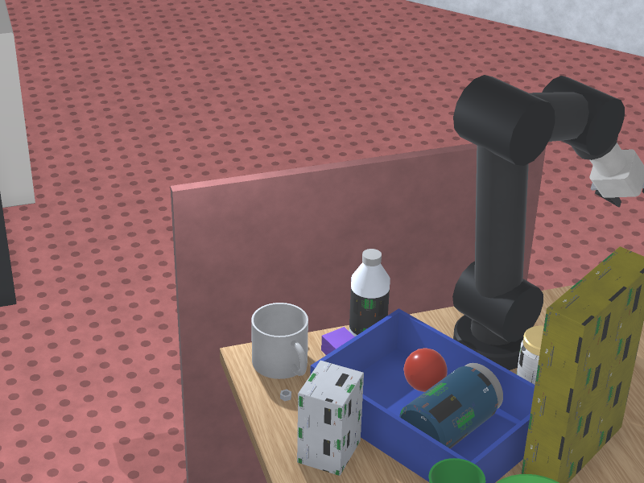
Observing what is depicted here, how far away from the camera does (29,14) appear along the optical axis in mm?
4913

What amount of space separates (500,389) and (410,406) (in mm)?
149

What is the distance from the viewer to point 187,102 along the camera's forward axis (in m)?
4.291

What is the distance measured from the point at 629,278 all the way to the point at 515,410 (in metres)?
0.310

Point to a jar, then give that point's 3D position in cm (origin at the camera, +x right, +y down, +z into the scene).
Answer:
[456, 404], at (18.9, 23.0, 171.4)

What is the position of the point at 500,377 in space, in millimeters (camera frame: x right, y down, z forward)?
(265, 201, 1800)

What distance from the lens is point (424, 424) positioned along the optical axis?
1.700 m

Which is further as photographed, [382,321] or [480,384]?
[382,321]

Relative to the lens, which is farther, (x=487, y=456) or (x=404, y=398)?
(x=404, y=398)

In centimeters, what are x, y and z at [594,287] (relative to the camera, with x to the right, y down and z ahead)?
(35.6, 6.0, 158.2)

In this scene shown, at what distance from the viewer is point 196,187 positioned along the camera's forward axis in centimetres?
211.2

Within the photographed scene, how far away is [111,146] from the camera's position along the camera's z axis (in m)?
4.017

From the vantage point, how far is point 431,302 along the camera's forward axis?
242.3cm

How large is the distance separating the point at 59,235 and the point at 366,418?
2.021 m

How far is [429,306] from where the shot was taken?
2.427 metres

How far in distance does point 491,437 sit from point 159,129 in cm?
256.8

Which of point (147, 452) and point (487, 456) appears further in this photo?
point (147, 452)

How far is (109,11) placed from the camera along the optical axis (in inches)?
194.90
